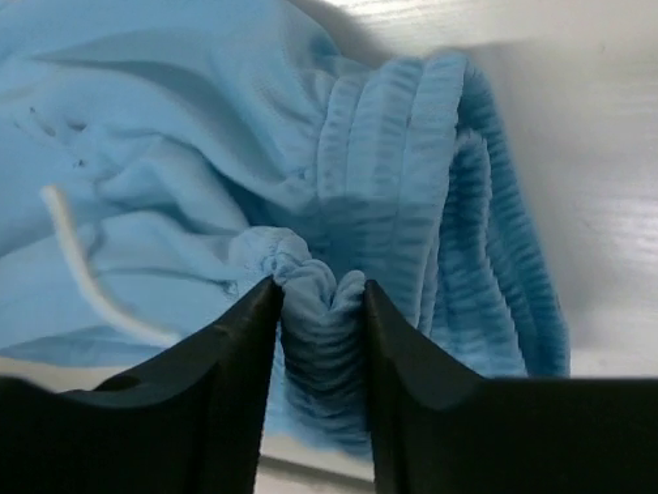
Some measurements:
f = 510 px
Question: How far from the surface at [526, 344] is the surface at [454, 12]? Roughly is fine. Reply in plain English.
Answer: The distance is about 14 centimeters.

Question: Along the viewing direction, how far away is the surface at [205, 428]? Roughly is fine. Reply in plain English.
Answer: 7 centimeters.

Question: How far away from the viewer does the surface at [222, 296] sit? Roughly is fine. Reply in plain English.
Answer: Its depth is about 22 centimeters.

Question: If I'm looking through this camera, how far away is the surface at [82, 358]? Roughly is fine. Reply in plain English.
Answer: The camera is 33 centimeters from the surface at [82, 358].

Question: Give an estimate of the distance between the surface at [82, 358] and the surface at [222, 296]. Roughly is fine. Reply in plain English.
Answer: Around 16 centimeters.

